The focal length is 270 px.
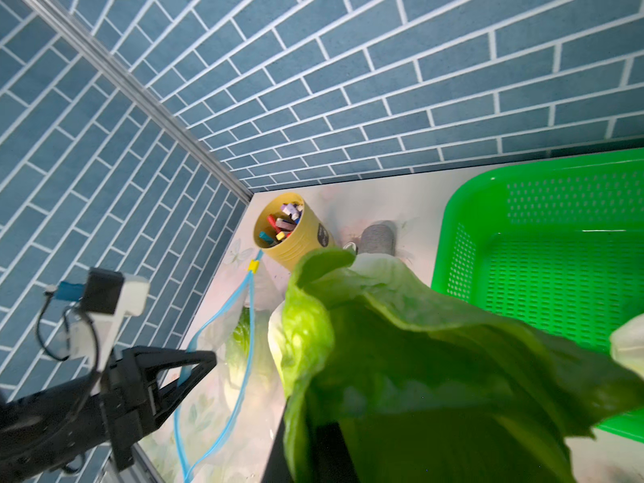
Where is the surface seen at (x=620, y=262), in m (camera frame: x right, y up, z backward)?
(0.360, -0.024, -0.357)

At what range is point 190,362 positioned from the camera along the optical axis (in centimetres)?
26.3

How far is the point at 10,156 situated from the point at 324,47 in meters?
0.636

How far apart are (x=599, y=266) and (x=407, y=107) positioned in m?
0.340

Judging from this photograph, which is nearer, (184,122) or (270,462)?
(270,462)

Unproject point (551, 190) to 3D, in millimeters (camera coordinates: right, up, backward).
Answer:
(285, 60, -367)

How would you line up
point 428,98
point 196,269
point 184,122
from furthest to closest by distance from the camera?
1. point 196,269
2. point 184,122
3. point 428,98

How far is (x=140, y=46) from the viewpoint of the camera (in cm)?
55.4

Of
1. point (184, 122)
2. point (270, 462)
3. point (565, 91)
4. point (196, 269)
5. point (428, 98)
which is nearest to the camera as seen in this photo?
point (270, 462)

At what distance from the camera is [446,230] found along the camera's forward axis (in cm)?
39.2

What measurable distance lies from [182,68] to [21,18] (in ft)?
1.025

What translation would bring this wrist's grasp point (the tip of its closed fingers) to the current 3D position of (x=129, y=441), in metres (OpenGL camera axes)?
(-0.150, -0.098, -0.110)

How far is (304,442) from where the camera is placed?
0.071 metres

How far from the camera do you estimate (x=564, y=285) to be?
0.371 m

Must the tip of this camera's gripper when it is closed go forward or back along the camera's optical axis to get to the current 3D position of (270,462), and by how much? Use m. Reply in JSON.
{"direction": "back", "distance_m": 0.029}

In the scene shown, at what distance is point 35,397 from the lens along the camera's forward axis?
189 millimetres

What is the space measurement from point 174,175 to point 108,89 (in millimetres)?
227

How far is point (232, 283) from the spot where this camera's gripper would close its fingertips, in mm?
683

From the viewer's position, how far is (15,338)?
500mm

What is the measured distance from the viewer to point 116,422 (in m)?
0.201

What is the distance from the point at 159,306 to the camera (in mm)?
728

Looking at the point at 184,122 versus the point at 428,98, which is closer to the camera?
the point at 428,98

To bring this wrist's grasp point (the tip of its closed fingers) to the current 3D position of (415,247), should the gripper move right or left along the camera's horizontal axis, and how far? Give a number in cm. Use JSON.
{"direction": "right", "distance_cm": 17.5}

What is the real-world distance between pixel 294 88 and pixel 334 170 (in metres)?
0.208

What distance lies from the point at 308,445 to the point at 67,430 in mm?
243

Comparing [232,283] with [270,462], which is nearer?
[270,462]

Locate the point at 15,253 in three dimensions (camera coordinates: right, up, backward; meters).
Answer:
(-0.621, -0.023, -0.501)
